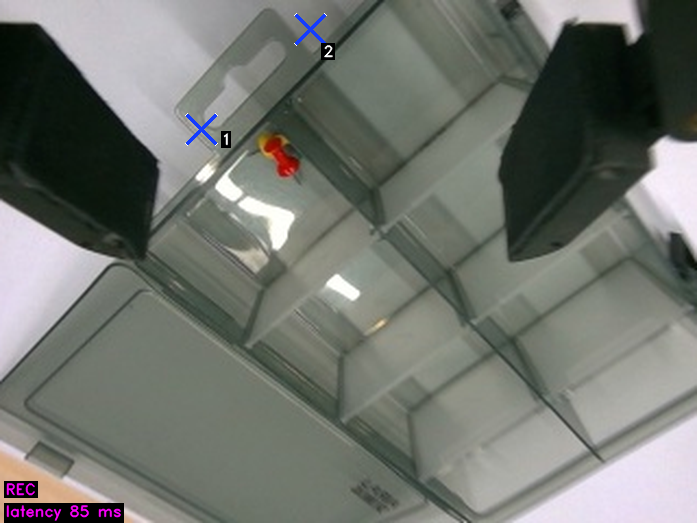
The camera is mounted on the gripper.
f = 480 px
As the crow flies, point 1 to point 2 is 2.1 inches.
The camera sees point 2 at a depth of 6.4 inches.
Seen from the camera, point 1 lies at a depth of 5.6 inches.
